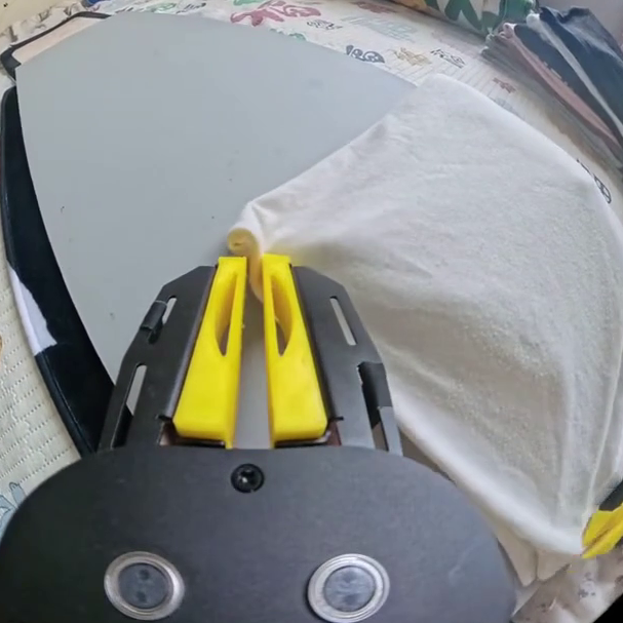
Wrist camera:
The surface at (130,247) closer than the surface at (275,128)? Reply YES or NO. YES
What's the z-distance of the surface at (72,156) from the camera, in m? Estimated at 0.233 metres.
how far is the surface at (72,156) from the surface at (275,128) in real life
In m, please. 0.260 metres
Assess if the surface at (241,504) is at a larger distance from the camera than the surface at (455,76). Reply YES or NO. NO
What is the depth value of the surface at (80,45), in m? The depth is 0.385 metres.
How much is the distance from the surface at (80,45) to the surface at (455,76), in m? Just about 0.975 metres.
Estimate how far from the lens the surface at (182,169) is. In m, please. About 0.235 metres.
